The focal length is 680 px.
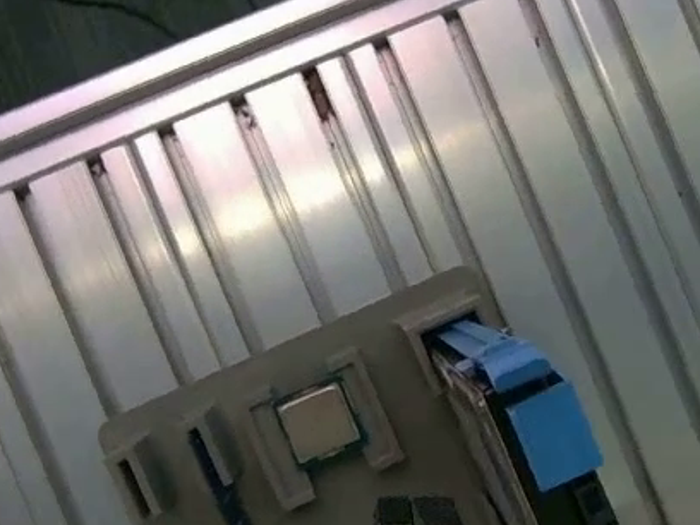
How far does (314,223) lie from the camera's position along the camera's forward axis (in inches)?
13.89

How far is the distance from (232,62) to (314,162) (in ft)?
0.23

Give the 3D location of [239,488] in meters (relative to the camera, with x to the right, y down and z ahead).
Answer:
(-0.055, 0.113, 0.342)

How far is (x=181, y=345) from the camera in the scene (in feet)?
1.16

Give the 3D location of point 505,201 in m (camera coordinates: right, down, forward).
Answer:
(0.081, -0.032, 0.354)

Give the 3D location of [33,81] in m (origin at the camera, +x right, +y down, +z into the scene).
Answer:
(-0.554, -0.317, 1.201)

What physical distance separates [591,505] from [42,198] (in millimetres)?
295

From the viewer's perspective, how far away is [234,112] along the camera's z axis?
355 millimetres

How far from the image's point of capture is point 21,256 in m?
0.35

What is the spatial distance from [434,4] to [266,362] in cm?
20.5

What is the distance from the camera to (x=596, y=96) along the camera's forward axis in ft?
1.17

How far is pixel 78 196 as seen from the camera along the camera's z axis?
352 millimetres

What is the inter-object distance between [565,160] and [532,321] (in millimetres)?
86

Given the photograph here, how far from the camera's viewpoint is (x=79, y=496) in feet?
1.15

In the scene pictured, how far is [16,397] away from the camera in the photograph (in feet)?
1.16

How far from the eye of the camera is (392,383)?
342mm

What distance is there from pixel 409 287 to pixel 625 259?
117 mm

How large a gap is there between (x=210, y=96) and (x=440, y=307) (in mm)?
159
